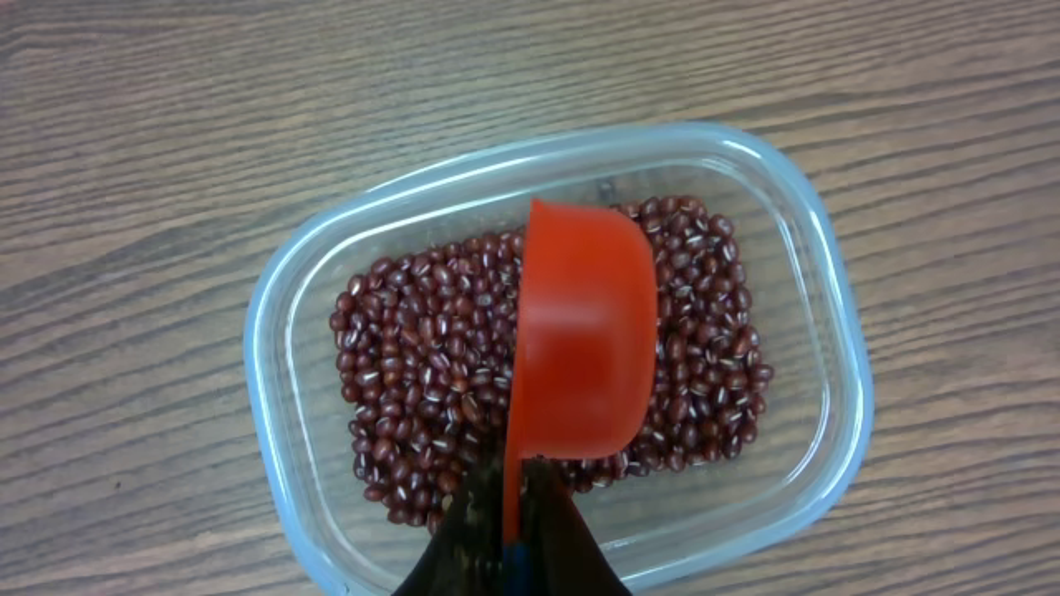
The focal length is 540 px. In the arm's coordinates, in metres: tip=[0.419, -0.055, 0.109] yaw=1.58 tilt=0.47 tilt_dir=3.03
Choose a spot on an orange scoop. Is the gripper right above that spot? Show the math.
Orange scoop: pixel (587, 295)
Where the gripper would land: (512, 415)
Offset right in the image ≈ 0.013 m
Offset up in the image ≈ 0.035 m
Image right, in the arm's axes = (cos(yaw), sin(yaw)) = (cos(1.58), sin(1.58)) = (-0.009, 1.000)
Image up, in the arm's axes = (-sin(yaw), cos(yaw)) = (-1.000, -0.009)
Move = offset right × image right + offset up × image up = 0.013 × (-0.009, 1.000) + 0.035 × (-1.000, -0.009) = (-0.035, 0.013) m
Goal = tip + move = (0.419, -0.055) + (-0.035, 0.013) = (0.384, -0.042) m
Length of the move = √((-0.035)² + 0.013²) = 0.037 m
Lined up (within 0.02 m)? 0.037 ≥ 0.02, so no
